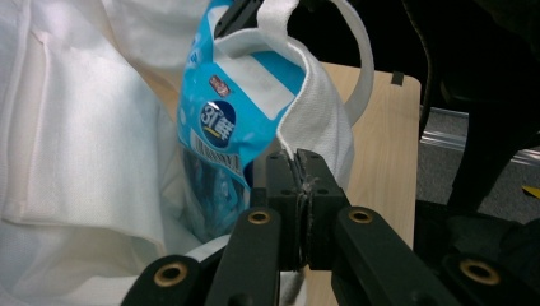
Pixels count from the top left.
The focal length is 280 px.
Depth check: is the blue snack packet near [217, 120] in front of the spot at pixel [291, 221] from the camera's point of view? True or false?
false
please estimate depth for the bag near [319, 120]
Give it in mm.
138
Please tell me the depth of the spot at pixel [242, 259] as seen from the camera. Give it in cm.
5.9
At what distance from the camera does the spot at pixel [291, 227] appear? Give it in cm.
8.0
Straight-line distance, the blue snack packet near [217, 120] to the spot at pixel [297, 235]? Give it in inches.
4.6
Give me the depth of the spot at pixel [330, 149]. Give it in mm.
142
